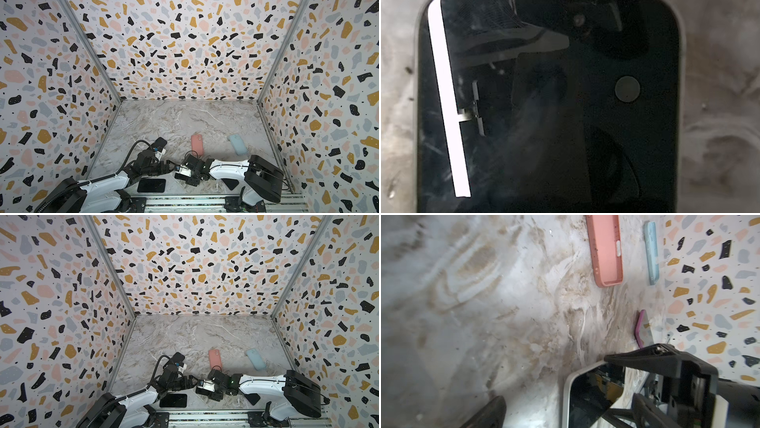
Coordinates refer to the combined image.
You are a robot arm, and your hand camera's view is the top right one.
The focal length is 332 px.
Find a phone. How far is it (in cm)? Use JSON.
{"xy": [546, 165], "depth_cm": 8.8}
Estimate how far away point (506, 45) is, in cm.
8.7
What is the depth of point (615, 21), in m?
0.087
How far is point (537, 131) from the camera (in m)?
0.088
